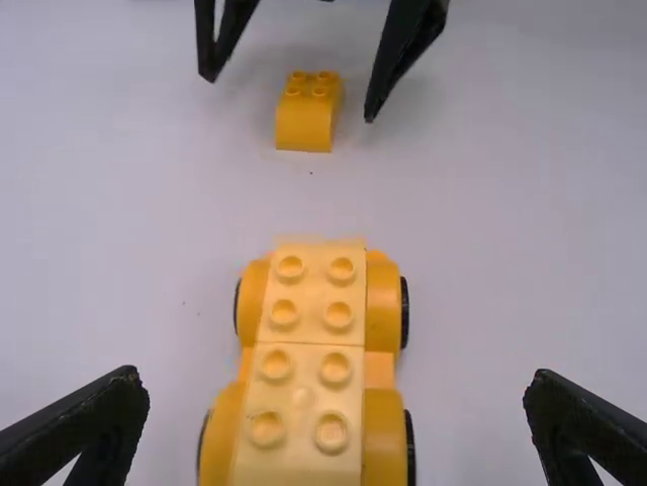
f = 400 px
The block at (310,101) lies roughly 16.7 cm from the fingertips.
